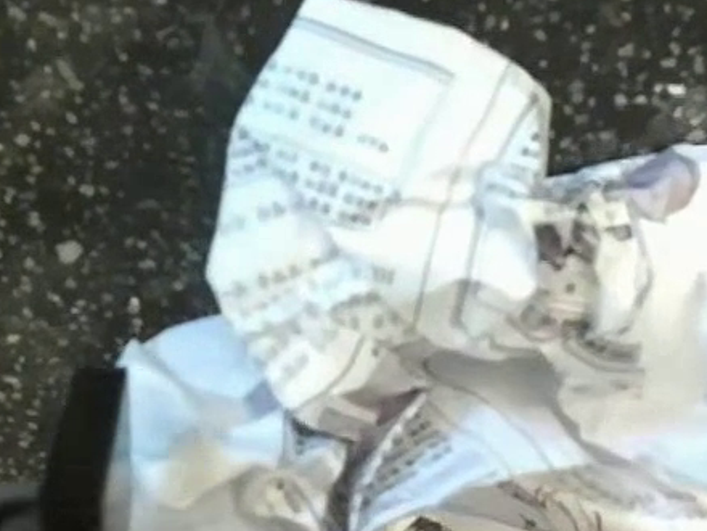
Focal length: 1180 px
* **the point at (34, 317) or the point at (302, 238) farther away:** point at (34, 317)
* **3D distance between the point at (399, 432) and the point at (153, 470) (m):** 0.036
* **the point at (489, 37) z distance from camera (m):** 0.180
